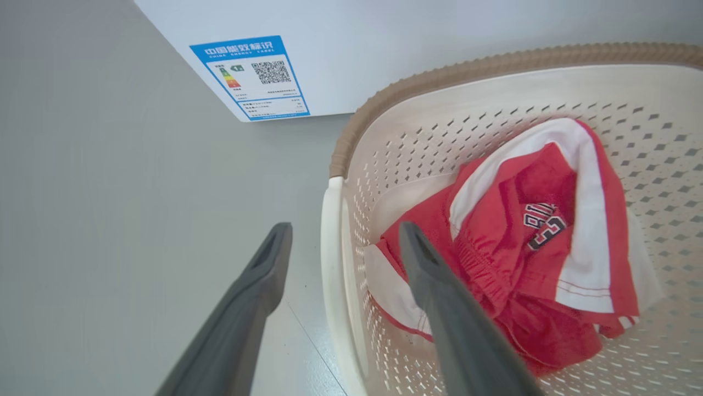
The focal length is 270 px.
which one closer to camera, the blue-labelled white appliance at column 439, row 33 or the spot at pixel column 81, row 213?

blue-labelled white appliance at column 439, row 33

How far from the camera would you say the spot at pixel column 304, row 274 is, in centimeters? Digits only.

29.5

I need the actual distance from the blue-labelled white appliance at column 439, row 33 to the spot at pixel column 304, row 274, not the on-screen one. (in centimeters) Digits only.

25.9

